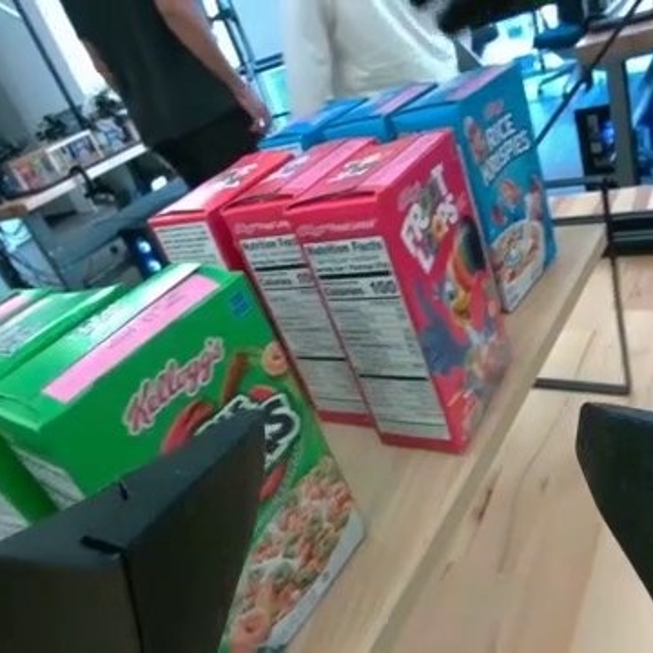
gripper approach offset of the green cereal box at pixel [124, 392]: 0.05 m
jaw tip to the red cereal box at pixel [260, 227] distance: 0.16 m
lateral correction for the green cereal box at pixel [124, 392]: left
